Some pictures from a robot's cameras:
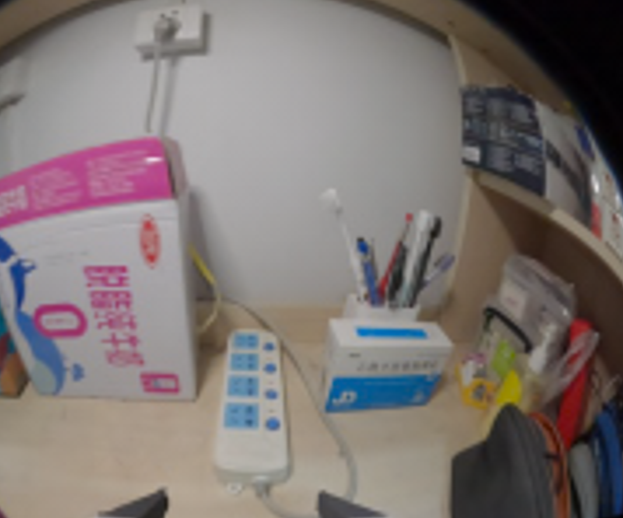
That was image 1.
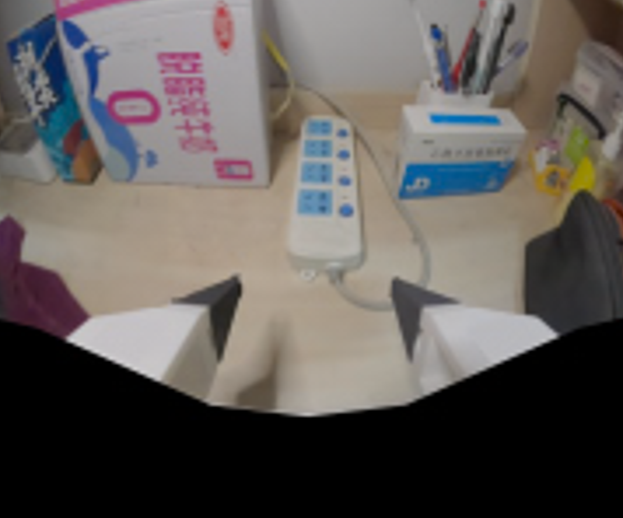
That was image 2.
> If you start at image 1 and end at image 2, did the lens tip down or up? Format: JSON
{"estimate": "down"}
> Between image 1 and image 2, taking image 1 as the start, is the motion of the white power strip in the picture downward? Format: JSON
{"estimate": "no"}
